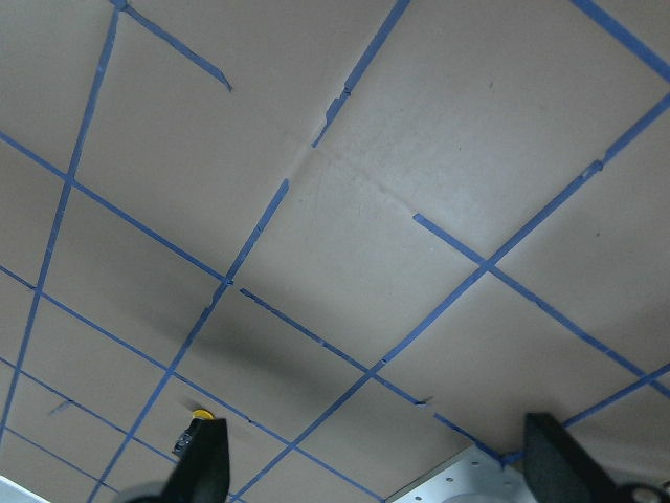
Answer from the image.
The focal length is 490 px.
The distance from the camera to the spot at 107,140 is 58.4 centimetres.
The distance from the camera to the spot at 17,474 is 113.9 centimetres.
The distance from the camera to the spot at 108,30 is 51.1 centimetres.
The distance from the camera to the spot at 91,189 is 62.9 centimetres.
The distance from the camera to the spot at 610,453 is 66.5 centimetres.
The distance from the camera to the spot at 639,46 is 41.0 centimetres.
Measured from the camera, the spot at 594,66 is 42.6 centimetres away.
